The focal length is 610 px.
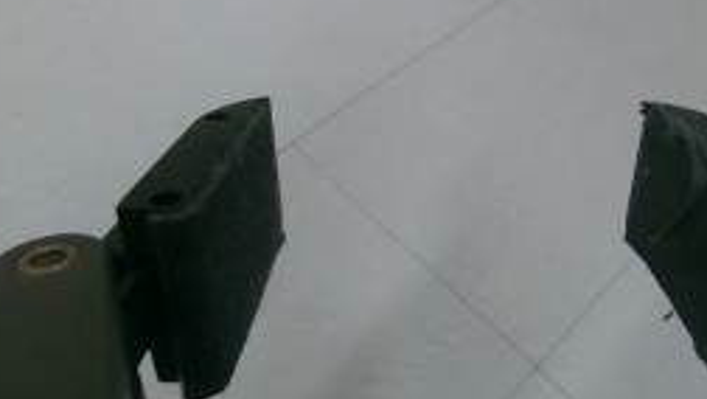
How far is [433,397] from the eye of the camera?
14.1cm

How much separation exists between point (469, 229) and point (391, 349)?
4.0 centimetres

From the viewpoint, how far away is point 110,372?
0.063 m

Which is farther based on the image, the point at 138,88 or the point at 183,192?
the point at 138,88

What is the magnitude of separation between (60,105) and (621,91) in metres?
0.174

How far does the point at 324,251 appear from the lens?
0.535 feet

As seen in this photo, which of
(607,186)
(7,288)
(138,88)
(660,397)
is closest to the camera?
(7,288)

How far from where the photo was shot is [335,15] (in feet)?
0.693

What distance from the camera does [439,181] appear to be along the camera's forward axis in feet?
0.568

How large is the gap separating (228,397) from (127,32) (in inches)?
5.08

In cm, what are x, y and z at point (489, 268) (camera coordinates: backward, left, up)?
(-15.8, -3.6, -1.8)

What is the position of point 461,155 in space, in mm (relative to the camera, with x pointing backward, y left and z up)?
(-178, -32, 13)

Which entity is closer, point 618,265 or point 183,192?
point 183,192

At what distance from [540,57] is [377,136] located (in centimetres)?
6.3

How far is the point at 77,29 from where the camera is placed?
0.211m

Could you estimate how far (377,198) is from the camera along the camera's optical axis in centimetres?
17.1

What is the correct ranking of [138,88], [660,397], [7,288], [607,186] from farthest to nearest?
[138,88], [607,186], [660,397], [7,288]

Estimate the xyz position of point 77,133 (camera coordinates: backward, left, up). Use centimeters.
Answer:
(-18.7, 8.0, 1.9)

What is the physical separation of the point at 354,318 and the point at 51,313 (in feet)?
0.295

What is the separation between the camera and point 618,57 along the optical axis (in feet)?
0.647

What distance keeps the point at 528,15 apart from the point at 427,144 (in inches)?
2.69

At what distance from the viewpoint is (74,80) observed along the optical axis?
0.651 feet

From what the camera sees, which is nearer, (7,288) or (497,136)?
(7,288)
